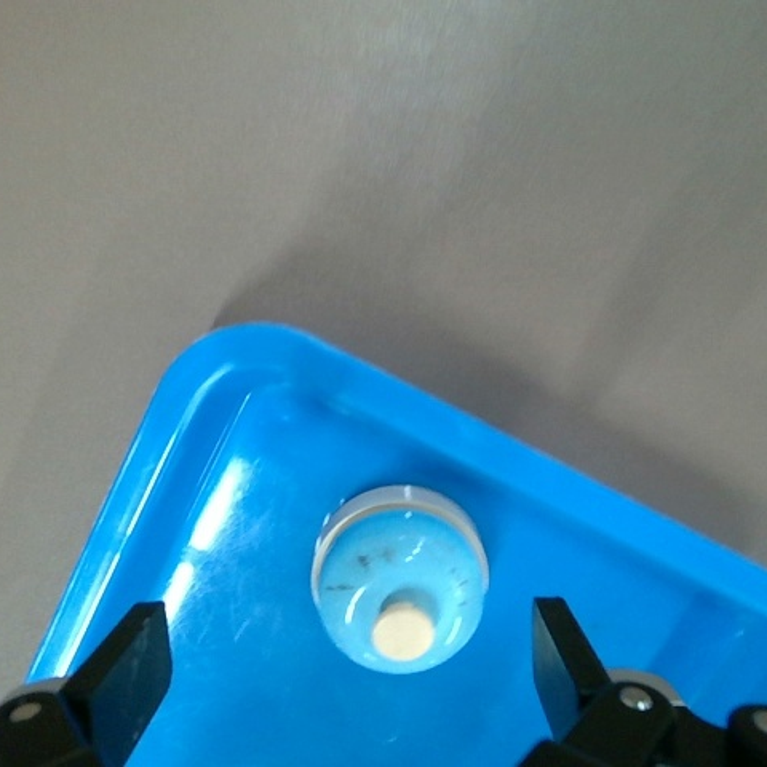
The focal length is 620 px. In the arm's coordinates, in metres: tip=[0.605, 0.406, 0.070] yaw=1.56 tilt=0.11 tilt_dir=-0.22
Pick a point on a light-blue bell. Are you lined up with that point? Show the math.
Light-blue bell: at (400, 574)
Going straight down, the gripper lands at: (359, 536)
Error right in the image: about 0.014 m
Error up in the image: about -0.009 m
Image right, in the arm's axes = (cos(yaw), sin(yaw)) = (cos(1.56), sin(1.56)) = (0.011, 1.000)
Image up, in the arm's axes = (-sin(yaw), cos(yaw)) = (-1.000, 0.011)
Move = error right * image right + error up * image up = 0.014 * (0.011, 1.000) + (-0.009) * (-1.000, 0.011) = (0.009, 0.014) m
New position = tip + move = (0.605, 0.406) + (0.009, 0.014) = (0.614, 0.420) m
Distance to move = sqrt(0.009^2 + 0.014^2) = 0.017 m
Lined up (within 0.02 m)? 0.017 < 0.02, so yes
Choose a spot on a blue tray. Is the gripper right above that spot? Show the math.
Blue tray: at (131, 497)
Going straight down, the gripper lands at: (359, 536)
Error right in the image: about -0.070 m
Error up in the image: about 0.019 m
Image right, in the arm's axes = (cos(yaw), sin(yaw)) = (cos(1.56), sin(1.56)) = (0.011, 1.000)
Image up, in the arm's axes = (-sin(yaw), cos(yaw)) = (-1.000, 0.011)
Move = error right * image right + error up * image up = -0.070 * (0.011, 1.000) + 0.019 * (-1.000, 0.011) = (-0.020, -0.070) m
New position = tip + move = (0.605, 0.406) + (-0.020, -0.070) = (0.585, 0.336) m
Distance to move = sqrt((-0.020)^2 + (-0.070)^2) = 0.073 m
Lined up (within 0.02 m)? 0.073 >= 0.02, so no
